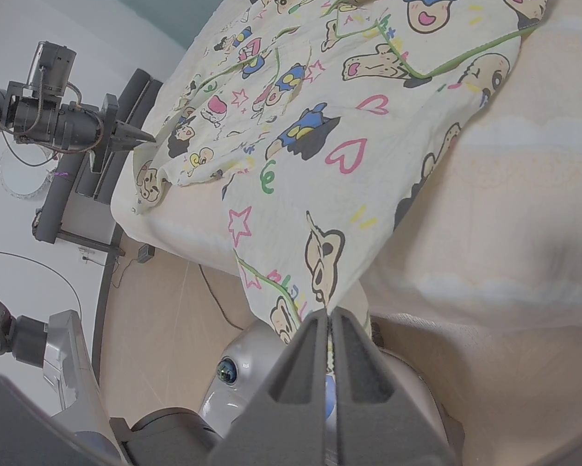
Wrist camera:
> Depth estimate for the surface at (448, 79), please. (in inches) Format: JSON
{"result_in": 3.7}
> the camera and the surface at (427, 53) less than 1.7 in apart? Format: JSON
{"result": false}
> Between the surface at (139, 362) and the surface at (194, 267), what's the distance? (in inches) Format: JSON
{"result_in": 32.7}
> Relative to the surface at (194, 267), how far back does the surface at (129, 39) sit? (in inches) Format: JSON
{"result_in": 14.3}
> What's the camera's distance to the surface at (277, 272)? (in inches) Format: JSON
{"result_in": 5.4}
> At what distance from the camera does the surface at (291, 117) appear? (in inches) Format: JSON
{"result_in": 6.6}
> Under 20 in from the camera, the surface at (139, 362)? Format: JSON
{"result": false}
